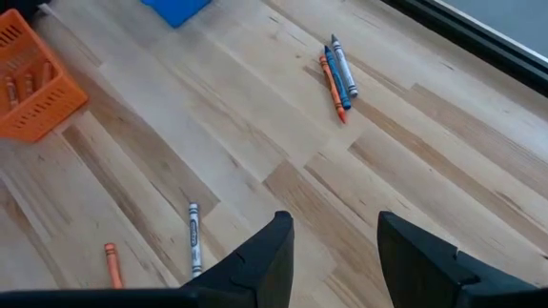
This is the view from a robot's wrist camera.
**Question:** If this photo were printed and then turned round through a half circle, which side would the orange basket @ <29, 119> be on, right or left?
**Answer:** Right

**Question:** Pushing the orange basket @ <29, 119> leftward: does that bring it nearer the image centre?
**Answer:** No

